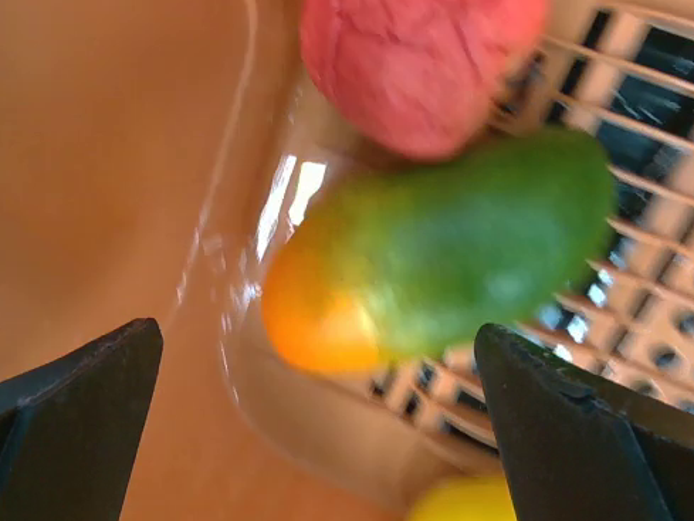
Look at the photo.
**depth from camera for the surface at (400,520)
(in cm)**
24.5 cm

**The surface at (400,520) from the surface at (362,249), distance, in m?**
0.142 m

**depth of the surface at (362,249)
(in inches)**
6.7 in

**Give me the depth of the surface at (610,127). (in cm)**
19.7 cm

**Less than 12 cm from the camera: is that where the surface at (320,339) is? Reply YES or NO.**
NO

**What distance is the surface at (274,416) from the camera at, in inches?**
9.9 in

